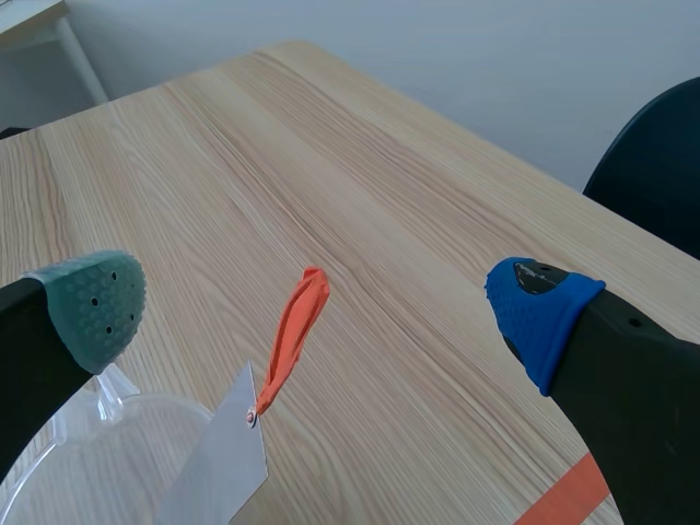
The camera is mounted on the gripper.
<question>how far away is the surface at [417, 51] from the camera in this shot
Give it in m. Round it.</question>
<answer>0.83 m</answer>
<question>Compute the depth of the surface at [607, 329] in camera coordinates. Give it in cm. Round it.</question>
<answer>8 cm</answer>
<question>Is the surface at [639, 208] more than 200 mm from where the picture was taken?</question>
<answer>yes</answer>
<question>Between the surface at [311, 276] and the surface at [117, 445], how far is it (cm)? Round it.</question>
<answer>23 cm</answer>
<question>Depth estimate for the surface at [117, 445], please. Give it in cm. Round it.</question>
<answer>27 cm</answer>
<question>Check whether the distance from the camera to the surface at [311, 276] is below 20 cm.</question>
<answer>yes</answer>
